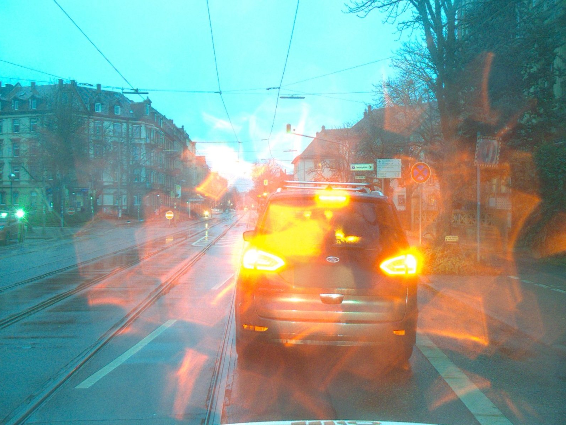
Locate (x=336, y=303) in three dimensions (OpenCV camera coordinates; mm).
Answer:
(477, 779, 5104)

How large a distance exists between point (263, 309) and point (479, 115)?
15.5 m

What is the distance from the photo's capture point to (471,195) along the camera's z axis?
2609 centimetres

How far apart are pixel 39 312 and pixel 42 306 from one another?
624 millimetres

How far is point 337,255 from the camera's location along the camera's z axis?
517 cm

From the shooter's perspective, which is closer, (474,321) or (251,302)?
(251,302)

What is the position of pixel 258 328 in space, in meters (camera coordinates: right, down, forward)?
(-0.21, 0.95, 4.92)

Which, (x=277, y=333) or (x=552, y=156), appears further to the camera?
(x=552, y=156)

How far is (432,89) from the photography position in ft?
53.7

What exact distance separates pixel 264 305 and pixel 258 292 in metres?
0.13

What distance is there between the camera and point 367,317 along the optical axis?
509 centimetres

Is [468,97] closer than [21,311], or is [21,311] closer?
[21,311]

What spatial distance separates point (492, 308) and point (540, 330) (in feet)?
6.20

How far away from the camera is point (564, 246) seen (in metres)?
16.3

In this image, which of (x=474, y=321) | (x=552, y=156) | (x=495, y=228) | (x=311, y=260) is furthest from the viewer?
(x=495, y=228)

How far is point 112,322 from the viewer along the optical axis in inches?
311

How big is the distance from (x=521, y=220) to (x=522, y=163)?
5.45 feet

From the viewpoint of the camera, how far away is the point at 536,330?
296 inches

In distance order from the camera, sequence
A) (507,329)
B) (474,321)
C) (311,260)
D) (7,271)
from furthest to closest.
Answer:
(7,271) > (474,321) > (507,329) > (311,260)

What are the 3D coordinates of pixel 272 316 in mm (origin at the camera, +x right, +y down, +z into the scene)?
(-90, 886, 5139)

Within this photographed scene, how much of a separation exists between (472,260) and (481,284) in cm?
200

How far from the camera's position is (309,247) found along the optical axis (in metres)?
5.22

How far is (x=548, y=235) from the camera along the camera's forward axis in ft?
53.3
